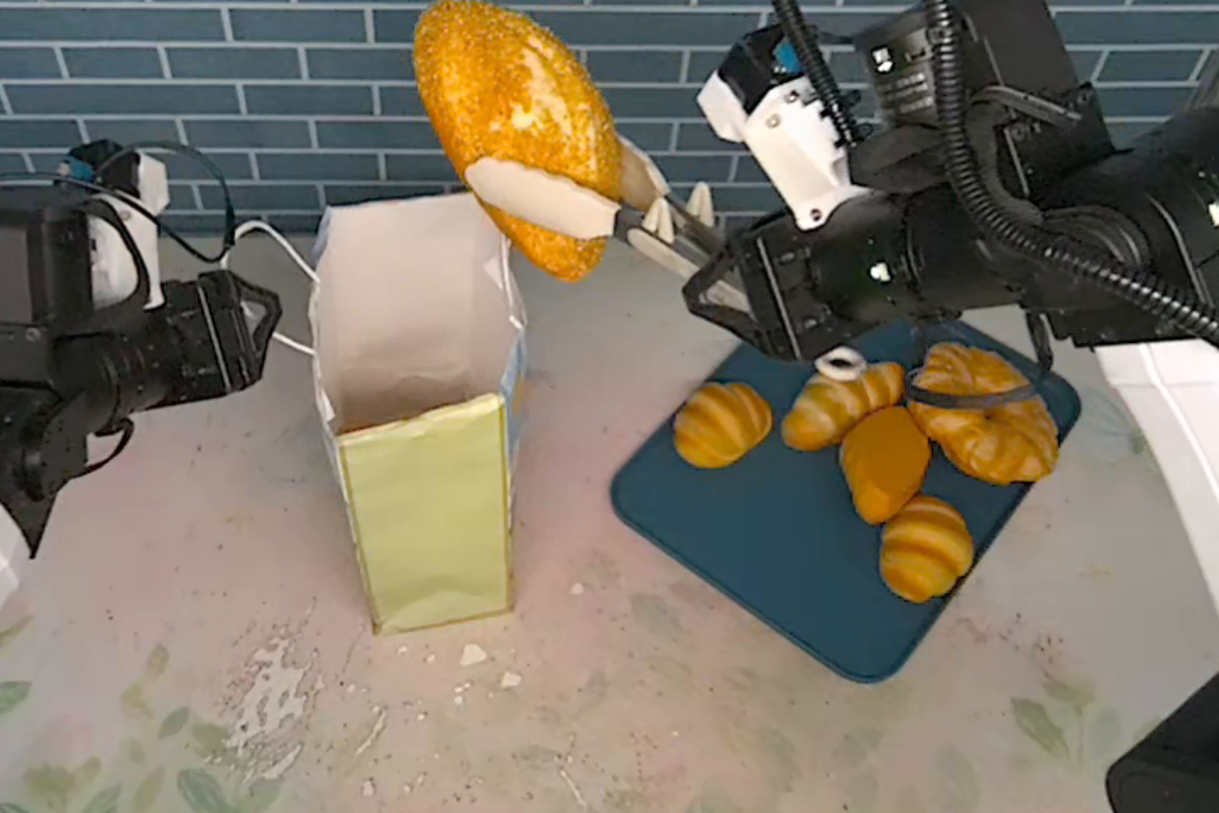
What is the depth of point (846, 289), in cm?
55.2
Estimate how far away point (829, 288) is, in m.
0.562
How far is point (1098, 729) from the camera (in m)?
0.926
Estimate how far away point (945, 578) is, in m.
0.974
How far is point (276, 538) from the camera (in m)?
1.034
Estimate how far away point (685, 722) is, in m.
0.928
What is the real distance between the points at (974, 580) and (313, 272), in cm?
57.9
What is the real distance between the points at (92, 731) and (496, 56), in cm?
58.3
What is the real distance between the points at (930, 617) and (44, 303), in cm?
71.1
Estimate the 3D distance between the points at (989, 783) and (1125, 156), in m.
0.620
